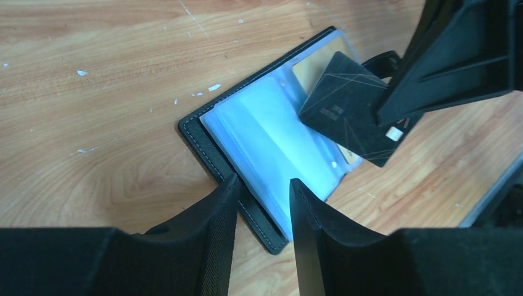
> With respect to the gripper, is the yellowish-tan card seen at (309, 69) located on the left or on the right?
right
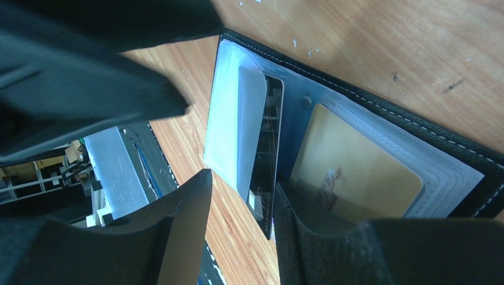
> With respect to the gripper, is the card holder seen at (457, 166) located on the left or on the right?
right
